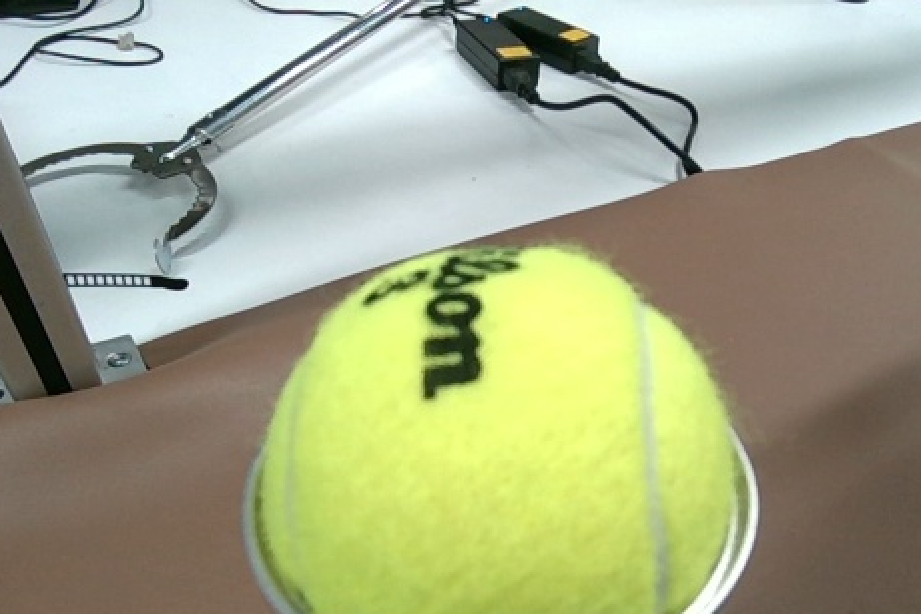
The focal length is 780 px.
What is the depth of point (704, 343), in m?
0.479
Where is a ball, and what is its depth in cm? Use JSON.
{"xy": [495, 497], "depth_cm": 8.8}
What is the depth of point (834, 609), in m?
0.355
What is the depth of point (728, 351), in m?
0.476
